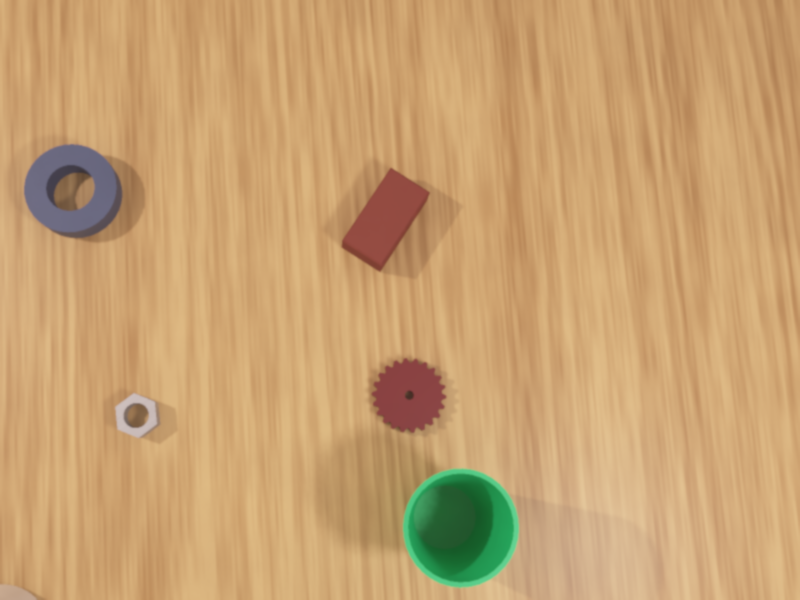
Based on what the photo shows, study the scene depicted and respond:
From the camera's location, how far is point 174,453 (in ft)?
2.17

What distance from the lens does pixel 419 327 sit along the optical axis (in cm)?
68.3

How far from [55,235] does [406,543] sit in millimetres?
323

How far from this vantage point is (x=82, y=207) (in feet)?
2.17

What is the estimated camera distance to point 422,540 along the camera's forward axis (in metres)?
0.65

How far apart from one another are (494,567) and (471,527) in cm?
8.8

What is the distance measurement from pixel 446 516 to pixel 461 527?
0.041 ft

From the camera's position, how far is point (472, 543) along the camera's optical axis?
0.64 meters

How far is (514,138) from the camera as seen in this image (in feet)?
2.32

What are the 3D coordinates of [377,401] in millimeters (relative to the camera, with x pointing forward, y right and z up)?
(665, -15, -69)

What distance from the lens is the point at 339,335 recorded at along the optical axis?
2.227 feet

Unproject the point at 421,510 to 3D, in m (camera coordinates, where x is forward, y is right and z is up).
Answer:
(0.660, 0.014, -0.141)

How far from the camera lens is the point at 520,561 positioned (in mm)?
663

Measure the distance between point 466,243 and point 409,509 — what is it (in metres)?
0.21

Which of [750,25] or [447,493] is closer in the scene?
[447,493]

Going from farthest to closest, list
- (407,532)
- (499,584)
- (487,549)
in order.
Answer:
1. (499,584)
2. (487,549)
3. (407,532)

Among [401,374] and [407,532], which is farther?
[401,374]
